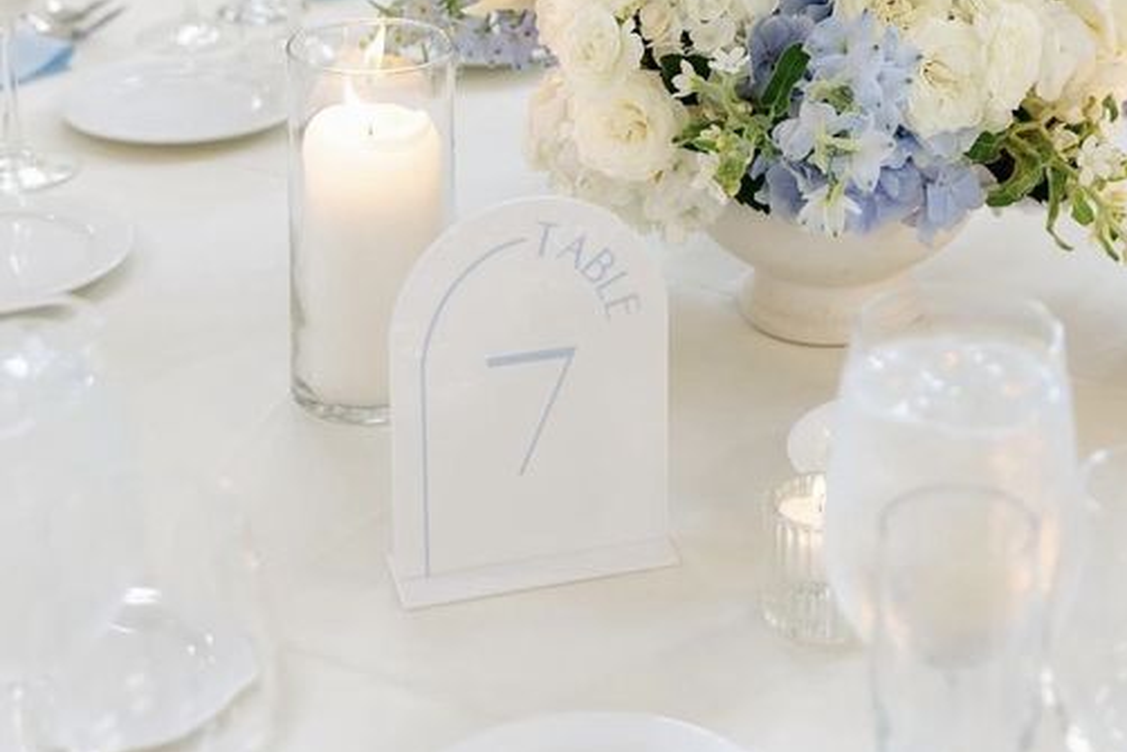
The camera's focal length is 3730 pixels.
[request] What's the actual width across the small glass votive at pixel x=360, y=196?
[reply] about 7.4 centimetres
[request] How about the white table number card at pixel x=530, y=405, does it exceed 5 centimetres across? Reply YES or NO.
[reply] YES
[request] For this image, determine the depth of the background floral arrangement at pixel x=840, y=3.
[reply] about 162.7 centimetres
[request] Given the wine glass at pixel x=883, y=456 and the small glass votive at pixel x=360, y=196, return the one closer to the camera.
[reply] the wine glass
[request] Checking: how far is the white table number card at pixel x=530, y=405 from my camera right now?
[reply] about 156.1 centimetres
